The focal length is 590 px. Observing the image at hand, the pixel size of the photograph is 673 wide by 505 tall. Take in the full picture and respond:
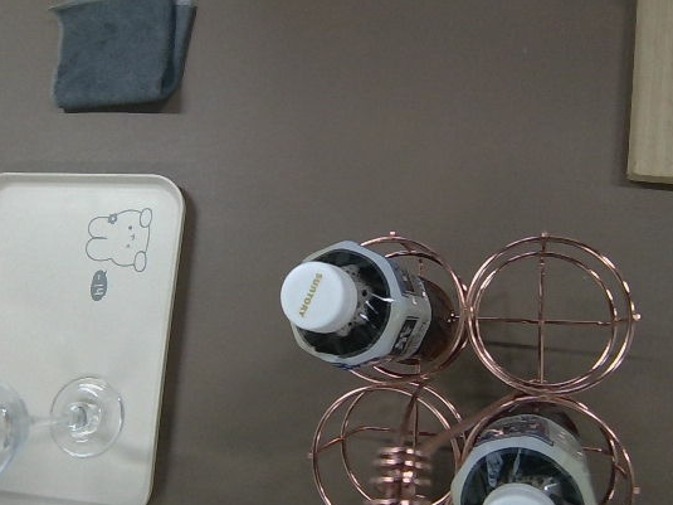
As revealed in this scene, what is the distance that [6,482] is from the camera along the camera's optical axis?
20.24 inches

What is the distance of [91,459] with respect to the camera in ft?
1.656

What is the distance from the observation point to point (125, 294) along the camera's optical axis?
20.90 inches

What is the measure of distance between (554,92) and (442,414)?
28.3 centimetres

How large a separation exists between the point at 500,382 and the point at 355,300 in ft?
0.710

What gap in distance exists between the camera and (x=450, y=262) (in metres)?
0.484

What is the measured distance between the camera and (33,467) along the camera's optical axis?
513mm

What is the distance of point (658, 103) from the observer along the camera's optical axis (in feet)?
1.529

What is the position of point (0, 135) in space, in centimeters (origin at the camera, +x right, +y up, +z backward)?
(-33.7, 11.7, -59.2)

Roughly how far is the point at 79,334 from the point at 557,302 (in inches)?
16.38

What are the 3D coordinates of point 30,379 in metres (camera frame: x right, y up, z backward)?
(-0.279, -0.116, -0.531)

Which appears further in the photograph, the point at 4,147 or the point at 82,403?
the point at 4,147

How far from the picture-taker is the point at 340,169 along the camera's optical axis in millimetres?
519

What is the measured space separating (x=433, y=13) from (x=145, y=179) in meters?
0.302

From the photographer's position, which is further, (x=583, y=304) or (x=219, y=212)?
(x=219, y=212)

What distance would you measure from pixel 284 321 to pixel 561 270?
23.1 centimetres

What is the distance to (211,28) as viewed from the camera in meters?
0.572

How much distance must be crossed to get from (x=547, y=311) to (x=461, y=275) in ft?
0.241

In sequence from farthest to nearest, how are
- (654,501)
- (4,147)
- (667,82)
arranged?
(4,147) → (667,82) → (654,501)

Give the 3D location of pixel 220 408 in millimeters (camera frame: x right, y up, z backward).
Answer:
(-99, -133, -495)

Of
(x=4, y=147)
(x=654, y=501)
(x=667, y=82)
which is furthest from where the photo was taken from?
(x=4, y=147)

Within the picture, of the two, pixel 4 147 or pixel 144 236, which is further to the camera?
pixel 4 147

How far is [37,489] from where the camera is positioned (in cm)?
50.8
